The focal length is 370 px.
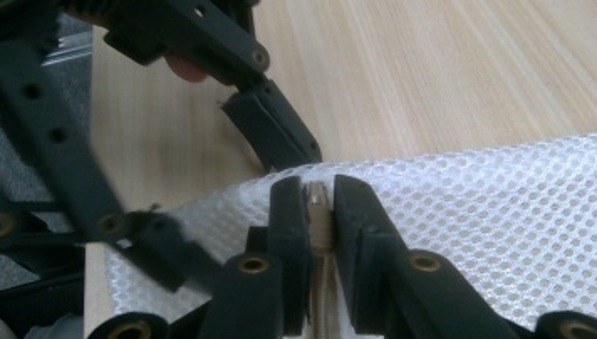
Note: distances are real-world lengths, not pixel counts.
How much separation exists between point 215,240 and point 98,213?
0.04 meters

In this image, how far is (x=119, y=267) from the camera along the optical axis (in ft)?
0.45

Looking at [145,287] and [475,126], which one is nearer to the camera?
[145,287]

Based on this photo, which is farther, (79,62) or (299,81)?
(79,62)

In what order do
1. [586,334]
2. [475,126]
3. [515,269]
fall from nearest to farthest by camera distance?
[586,334] < [515,269] < [475,126]

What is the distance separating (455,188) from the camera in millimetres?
139

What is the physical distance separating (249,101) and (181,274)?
6.4 centimetres

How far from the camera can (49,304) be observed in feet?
0.92

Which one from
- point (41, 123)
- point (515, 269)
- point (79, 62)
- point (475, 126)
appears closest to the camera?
point (41, 123)

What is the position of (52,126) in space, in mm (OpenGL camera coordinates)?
(-58, 10, -84)

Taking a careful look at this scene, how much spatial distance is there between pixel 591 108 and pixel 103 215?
0.18 m

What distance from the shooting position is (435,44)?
0.17 metres

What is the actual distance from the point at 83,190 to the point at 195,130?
0.08 m

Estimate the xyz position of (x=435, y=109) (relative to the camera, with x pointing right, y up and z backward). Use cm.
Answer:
(5.8, 2.5, -15.9)

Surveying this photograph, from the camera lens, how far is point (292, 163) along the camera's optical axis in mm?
138

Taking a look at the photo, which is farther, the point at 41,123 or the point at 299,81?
the point at 299,81

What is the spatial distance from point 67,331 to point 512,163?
246mm

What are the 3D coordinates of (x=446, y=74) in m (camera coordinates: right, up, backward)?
(0.066, 0.042, -0.166)

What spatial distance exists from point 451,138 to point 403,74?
0.121 ft

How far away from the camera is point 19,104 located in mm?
80

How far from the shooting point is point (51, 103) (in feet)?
0.28

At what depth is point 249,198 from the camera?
0.12 meters

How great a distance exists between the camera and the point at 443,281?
0.200ft
